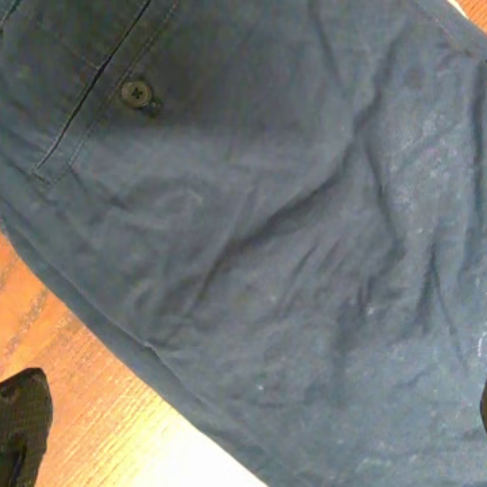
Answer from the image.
According to the camera on the gripper, do we move up or down to point at the dark button at [135, 88]?
(A) down
(B) up
Answer: B
State the distance between the gripper fingertips and the cloth at [337, 214].
(A) 0.166m
(B) 0.069m
(C) 0.107m
Answer: A
Measured only along the gripper's pointing direction, how far away from the fingertips is the dark button at [135, 88]?
(A) 0.174m
(B) 0.095m
Answer: A
For the dark button at [135, 88], what's the left/right correction for the gripper?
(A) right by 0.069m
(B) left by 0.069m
Answer: B
